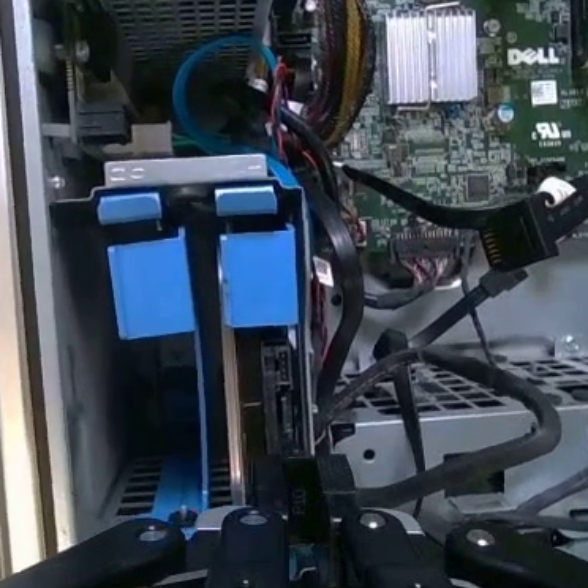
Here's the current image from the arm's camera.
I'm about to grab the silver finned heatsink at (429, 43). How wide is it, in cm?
4.3 cm
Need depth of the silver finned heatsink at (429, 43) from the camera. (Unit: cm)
29.6 cm
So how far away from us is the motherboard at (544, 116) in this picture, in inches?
12.2 in
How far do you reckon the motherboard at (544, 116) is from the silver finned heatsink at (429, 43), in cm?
7.0 cm
